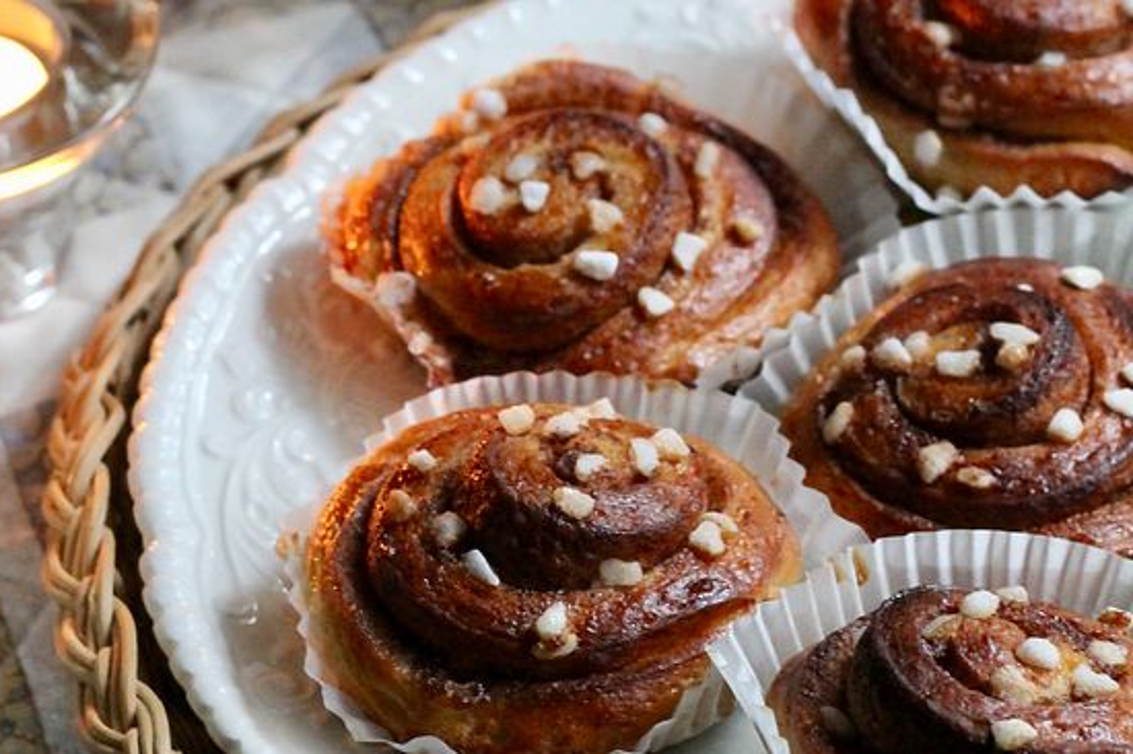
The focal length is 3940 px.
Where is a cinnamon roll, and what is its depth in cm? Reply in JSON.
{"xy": [581, 233], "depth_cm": 65.2}
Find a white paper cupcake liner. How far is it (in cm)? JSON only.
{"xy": [734, 104], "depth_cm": 69.8}
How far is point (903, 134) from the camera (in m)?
0.674
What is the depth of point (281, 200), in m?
0.679
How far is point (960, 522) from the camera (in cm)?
60.9
